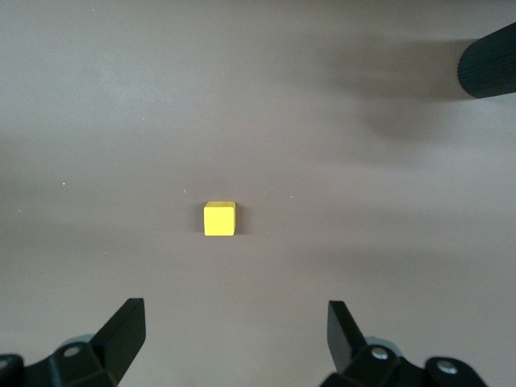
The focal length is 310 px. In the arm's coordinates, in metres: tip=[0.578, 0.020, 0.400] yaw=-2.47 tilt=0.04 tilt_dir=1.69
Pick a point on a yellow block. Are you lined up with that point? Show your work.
Yellow block: pixel (219, 213)
Spot straight below the gripper: (256, 193)
Offset right in the picture ~ -0.061 m
Offset up in the picture ~ -0.025 m
Picture right, in the arm's axes = (cos(yaw), sin(yaw)) = (cos(-2.47), sin(-2.47)) = (-0.783, -0.622)
Picture up, in the arm's axes = (-sin(yaw), cos(yaw)) = (0.622, -0.783)
Move = offset right * picture right + offset up * picture up = -0.061 * (-0.783, -0.622) + (-0.025) * (0.622, -0.783) = (0.032, 0.058) m
New position = tip + move = (0.578, 0.020) + (0.032, 0.058) = (0.610, 0.078) m
Distance to move = sqrt(0.032**2 + 0.058**2) = 0.066 m
Lined up (within 0.02 m)? 0.066 >= 0.02, so no
